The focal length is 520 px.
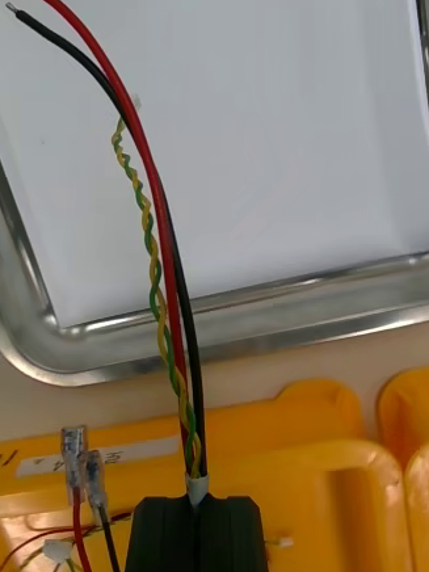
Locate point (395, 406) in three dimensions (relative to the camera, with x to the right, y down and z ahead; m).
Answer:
(0.102, 0.067, 0.297)

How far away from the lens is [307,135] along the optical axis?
24.9cm

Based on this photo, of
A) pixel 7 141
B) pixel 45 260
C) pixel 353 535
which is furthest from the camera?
pixel 353 535

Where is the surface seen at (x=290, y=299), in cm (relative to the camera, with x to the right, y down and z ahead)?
(3.9, 0.7, 27.2)

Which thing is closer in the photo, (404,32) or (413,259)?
(404,32)

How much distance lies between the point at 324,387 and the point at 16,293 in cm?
17.7

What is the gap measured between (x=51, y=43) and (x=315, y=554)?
0.340 metres

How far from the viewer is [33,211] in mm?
266

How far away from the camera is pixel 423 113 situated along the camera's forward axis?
0.245 metres

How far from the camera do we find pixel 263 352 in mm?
261

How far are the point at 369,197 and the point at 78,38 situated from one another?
0.527 ft

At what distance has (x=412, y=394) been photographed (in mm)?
286

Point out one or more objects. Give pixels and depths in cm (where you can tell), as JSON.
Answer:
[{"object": "metal tray", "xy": [290, 320], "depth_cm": 26.1}, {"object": "cable", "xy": [168, 274]}, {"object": "yellow bin", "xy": [290, 451], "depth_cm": 23.9}]

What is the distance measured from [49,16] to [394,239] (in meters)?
0.200

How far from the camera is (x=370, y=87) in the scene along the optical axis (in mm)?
241

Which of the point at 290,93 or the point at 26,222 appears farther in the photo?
the point at 26,222

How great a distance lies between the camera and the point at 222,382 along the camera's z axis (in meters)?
0.305

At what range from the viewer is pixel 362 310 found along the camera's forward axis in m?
0.255
